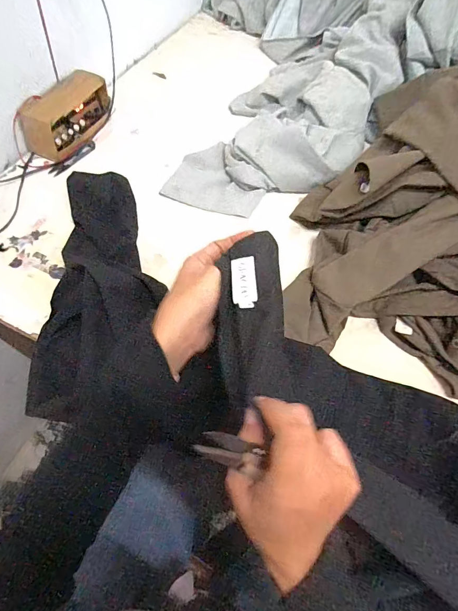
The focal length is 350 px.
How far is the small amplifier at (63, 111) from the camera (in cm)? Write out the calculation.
Endpoints: (24, 144), (108, 92)
Actual size ≈ 19.3 cm
Size in pixels = √((108 − 24)² + (144 − 92)²) = 99 px
Distance = focal length × actual size / size in pixels = 350 × 19.3 / 99 = 68.2 cm
